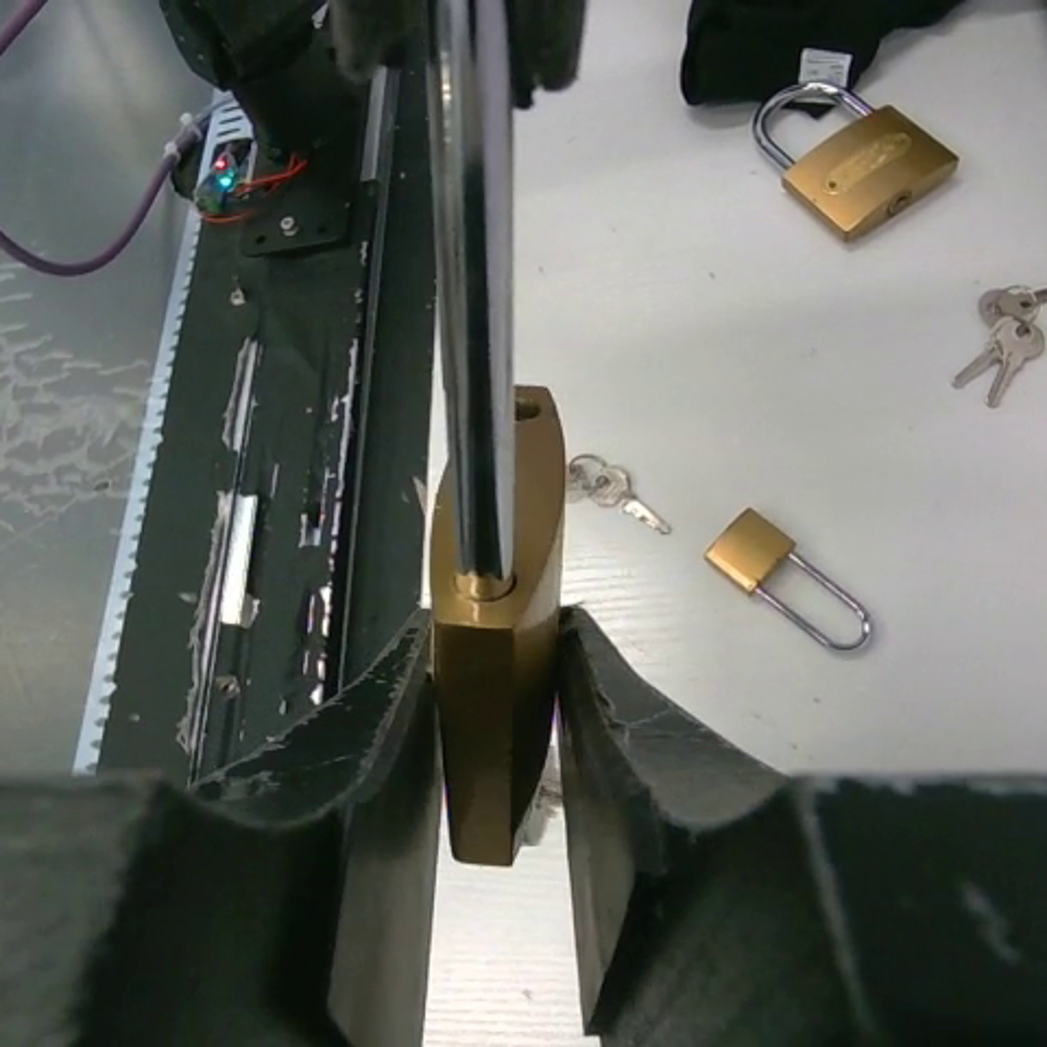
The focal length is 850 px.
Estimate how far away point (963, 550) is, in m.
0.351
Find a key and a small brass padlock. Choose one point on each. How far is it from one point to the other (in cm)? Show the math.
Key: at (611, 489), depth ≈ 39.9 cm
Small brass padlock: at (877, 164), depth ≈ 41.6 cm
Gap across the image ≈ 20.9 cm
Depth gap = 41.6 - 39.9 = 1.7 cm
Straight-line distance = √(gap across the image² + depth gap²) = √(20.9² + 1.7²) = 21.0 cm
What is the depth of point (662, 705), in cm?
9.9
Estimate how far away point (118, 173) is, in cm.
58.1
